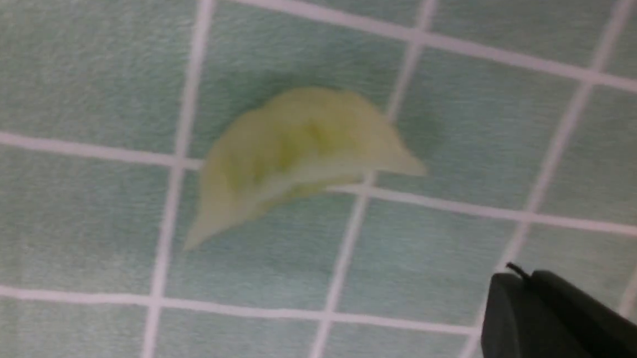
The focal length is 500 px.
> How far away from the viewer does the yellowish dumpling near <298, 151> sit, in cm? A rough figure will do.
13 centimeters
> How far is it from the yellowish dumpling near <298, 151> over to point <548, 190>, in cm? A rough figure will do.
8 centimeters
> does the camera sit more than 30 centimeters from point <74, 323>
no
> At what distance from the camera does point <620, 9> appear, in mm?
128 millimeters
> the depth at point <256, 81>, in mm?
125 millimeters
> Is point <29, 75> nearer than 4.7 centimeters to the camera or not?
no
